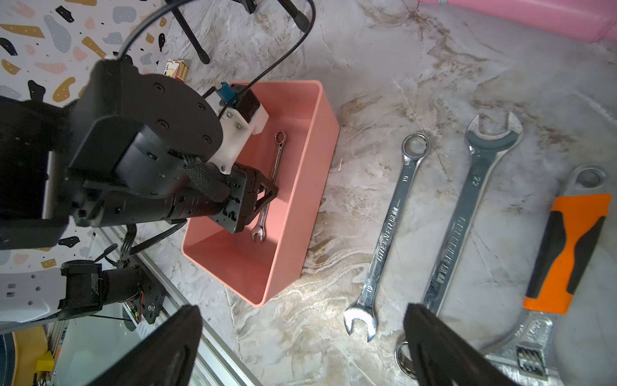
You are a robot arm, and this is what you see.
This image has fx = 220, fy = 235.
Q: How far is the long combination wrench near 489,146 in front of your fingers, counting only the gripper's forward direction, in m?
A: 0.147 m.
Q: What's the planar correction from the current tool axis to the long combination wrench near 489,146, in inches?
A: Right by 7.1 in, up by 1.2 in.
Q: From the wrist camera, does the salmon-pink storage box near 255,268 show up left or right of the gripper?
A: Left.
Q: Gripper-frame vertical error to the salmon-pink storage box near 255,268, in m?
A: Down by 0.145 m.
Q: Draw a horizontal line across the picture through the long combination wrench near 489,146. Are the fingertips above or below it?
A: Below.
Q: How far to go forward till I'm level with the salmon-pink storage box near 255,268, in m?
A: 0.171 m.
